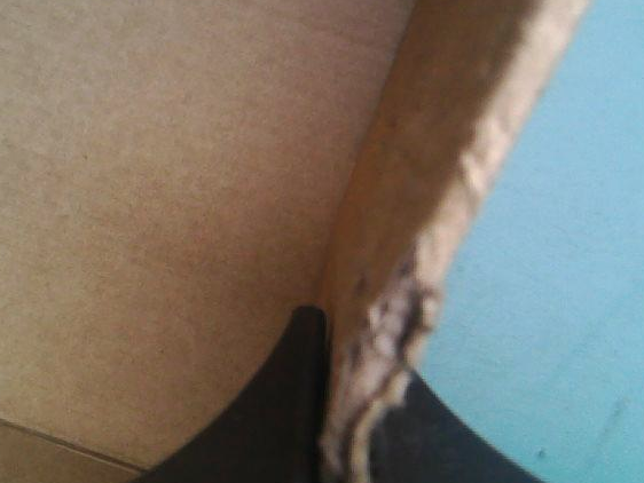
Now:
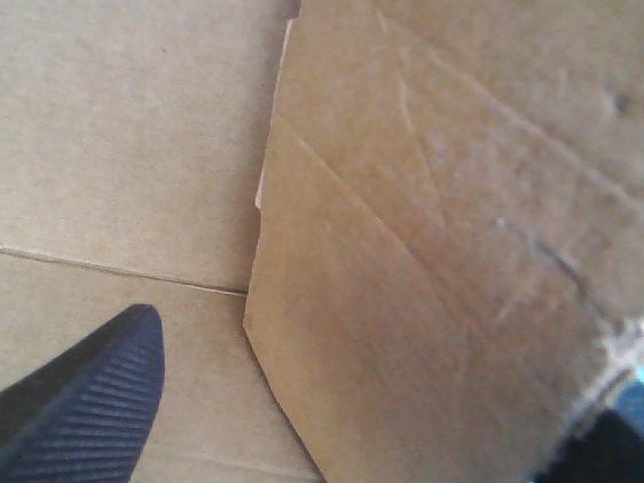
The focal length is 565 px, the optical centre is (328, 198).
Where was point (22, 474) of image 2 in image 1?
on the gripper
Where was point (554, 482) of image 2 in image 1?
on the gripper
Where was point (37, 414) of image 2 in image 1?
on the gripper
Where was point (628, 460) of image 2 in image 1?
on the gripper
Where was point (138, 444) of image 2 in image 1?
on the gripper
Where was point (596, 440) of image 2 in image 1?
on the gripper
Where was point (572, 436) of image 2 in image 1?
on the gripper
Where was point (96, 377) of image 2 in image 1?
on the gripper
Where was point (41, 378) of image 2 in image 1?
on the gripper
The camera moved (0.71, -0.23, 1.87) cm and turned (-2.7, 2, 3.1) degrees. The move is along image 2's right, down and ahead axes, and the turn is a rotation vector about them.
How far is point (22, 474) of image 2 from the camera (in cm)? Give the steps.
Same point in image 1: it moves with the camera, so can't triangulate
Estimated depth ≈ 6.9 cm
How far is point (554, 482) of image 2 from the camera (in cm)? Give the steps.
Same point in image 1: it moves with the camera, so can't triangulate
Estimated depth ≈ 9.9 cm
